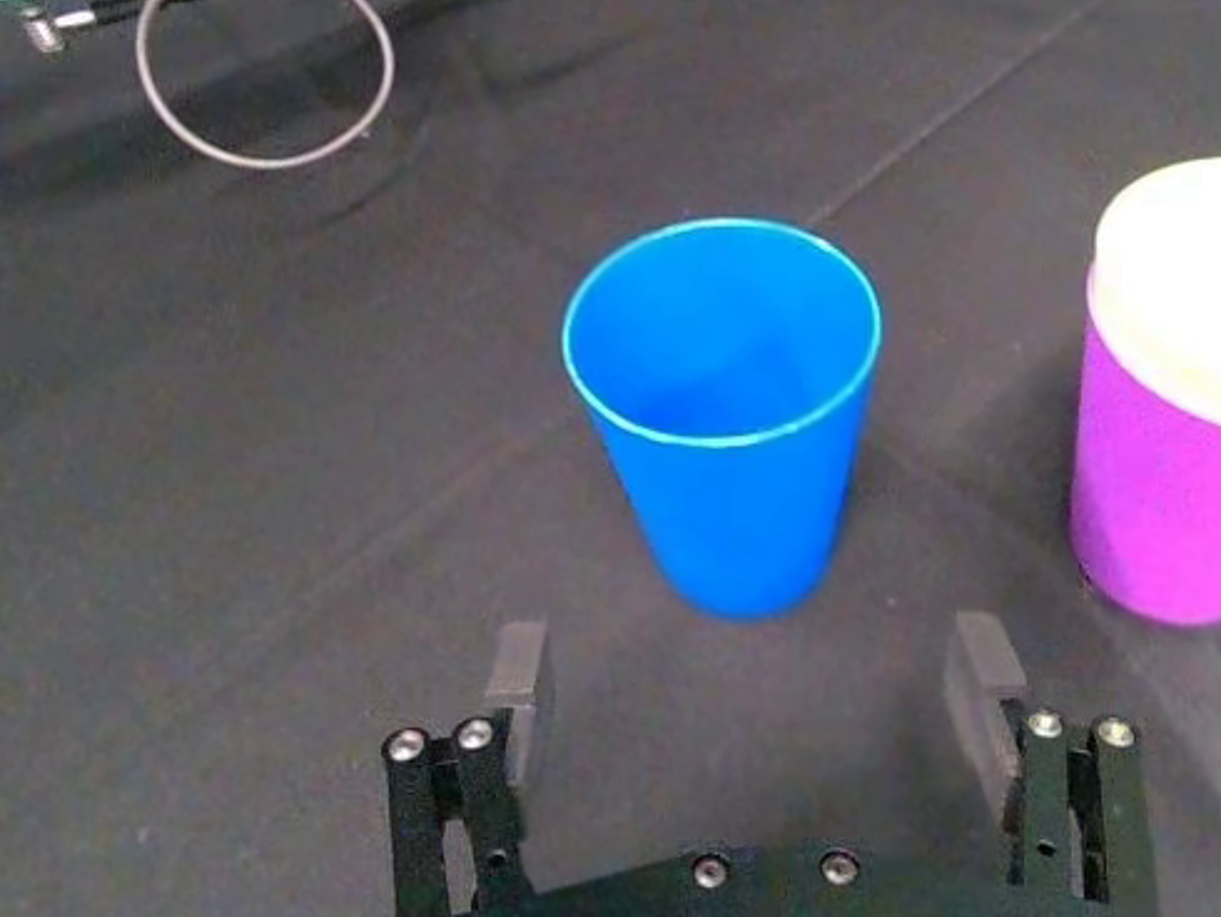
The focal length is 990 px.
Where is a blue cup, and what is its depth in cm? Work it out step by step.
Pixel: (723, 407)
Opposite edges: (669, 580), (747, 220)
Span in the image = √((747 - 669)² + (580 - 220)²) = 368 px
Actual span ≈ 8.8 cm
Distance from the camera = focal length · actual span / span in the image = 990 · 8.8 / 368 = 23.7 cm
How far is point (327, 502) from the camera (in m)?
0.28
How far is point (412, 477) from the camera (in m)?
0.28
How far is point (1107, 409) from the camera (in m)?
0.19
